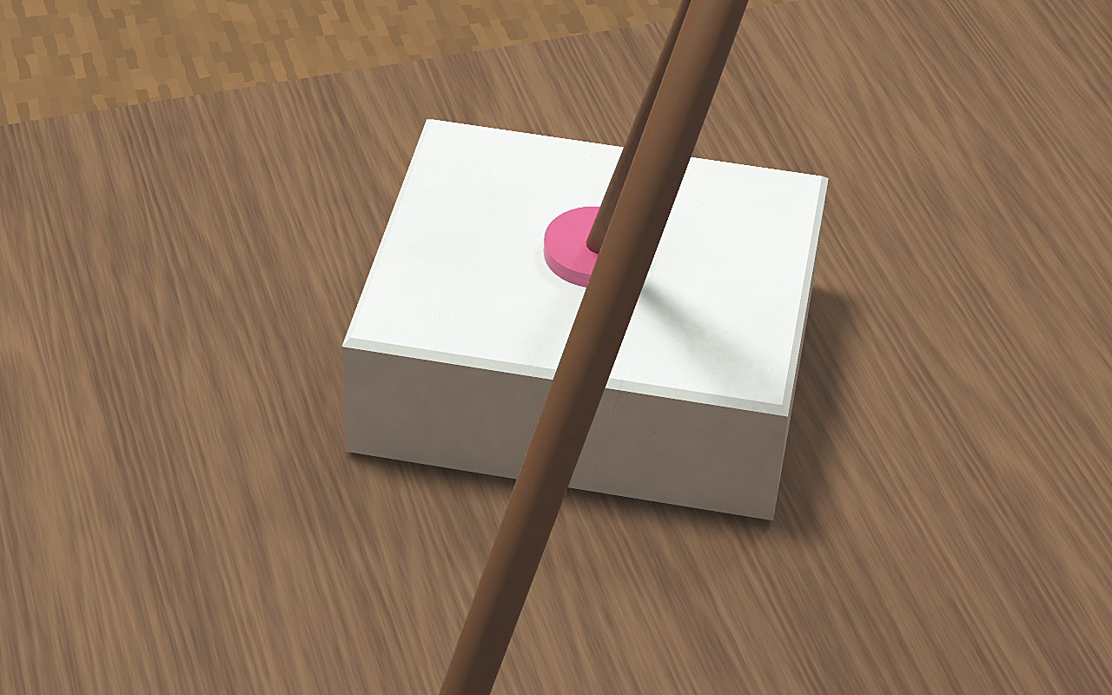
Query: Assess if pixel (494,108) is at a larger distance from the camera than pixel (388,436). Format: JSON
Result: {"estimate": true}
Query: Pixel (433,84) — depth in cm? Format: JSON
Result: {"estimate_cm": 82}
Query: Which of these is closer to the viewer: pixel (1052,97) or pixel (489,186)? Format: JSON
Result: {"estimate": "pixel (489,186)"}
Query: From the camera, how far is pixel (571,376) in cm? Format: JSON
Result: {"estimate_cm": 36}
Query: depth of pixel (526,166)
In cm, please. Format: JSON
Result: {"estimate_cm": 72}
